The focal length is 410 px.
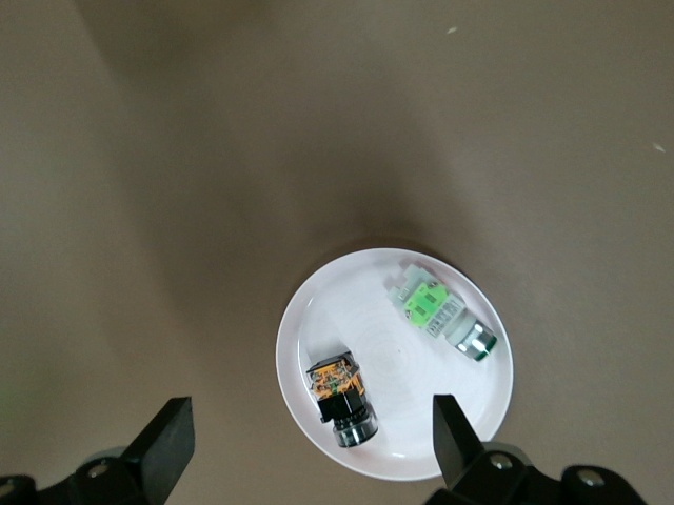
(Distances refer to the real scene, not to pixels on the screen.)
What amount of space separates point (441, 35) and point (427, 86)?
0.039 meters

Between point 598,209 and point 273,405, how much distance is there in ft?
0.991

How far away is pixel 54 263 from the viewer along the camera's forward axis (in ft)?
1.344

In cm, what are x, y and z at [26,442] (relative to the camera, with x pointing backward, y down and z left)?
(-43.4, 20.3, 33.6)

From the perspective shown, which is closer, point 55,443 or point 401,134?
point 401,134

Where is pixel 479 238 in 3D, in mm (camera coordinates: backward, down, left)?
(-306, -12, -105)

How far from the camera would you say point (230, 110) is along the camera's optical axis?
35.1cm

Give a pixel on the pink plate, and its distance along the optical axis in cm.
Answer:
(316,318), 33.5 cm

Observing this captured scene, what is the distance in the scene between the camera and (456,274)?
0.288 m

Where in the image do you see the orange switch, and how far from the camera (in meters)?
(342, 400), 0.309 meters

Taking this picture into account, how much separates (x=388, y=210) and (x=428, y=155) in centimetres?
5.2

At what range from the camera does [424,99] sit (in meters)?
0.310

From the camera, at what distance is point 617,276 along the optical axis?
285mm

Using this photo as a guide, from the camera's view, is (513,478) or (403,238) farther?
(403,238)

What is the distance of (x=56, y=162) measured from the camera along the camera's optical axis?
40.1 centimetres

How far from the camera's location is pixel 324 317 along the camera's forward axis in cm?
33.4

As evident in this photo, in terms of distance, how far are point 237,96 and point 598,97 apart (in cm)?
27.7

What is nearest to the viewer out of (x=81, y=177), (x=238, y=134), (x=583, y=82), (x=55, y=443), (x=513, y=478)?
(x=513, y=478)

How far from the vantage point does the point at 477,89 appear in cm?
30.0
